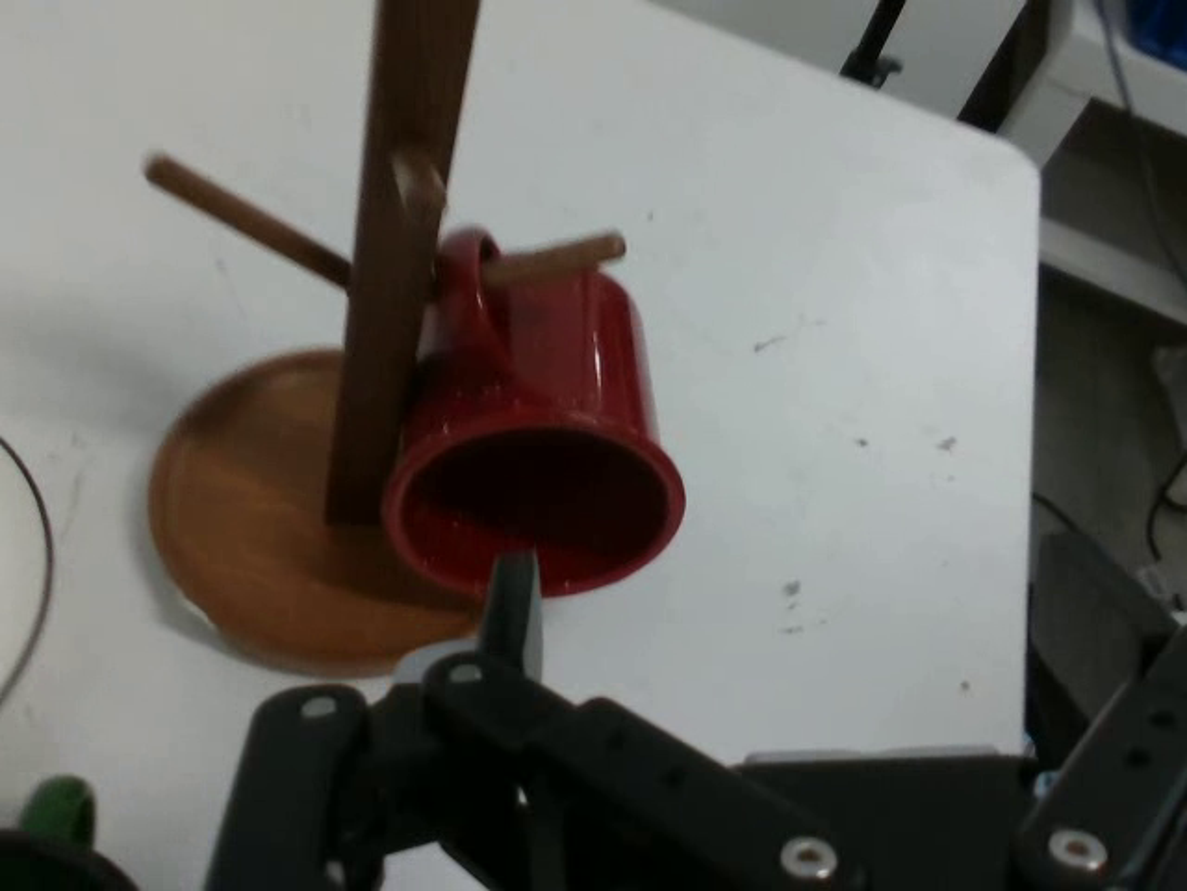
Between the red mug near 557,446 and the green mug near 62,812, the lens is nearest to the green mug.
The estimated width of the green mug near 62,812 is 2 cm.
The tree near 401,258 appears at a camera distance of 32 cm.
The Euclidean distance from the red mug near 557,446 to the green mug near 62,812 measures 20 cm.
